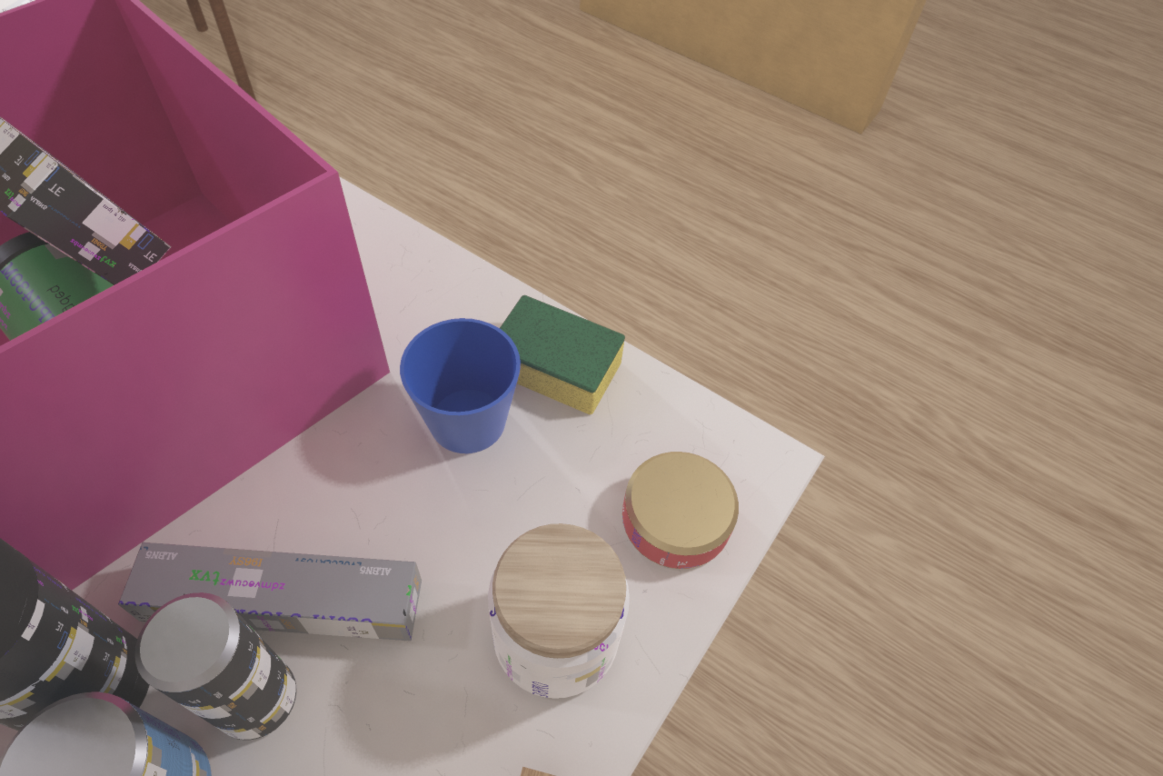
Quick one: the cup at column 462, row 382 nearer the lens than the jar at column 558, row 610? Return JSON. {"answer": false}
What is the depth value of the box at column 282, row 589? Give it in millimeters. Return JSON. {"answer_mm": 543}
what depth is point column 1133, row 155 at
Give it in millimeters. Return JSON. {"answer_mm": 1974}
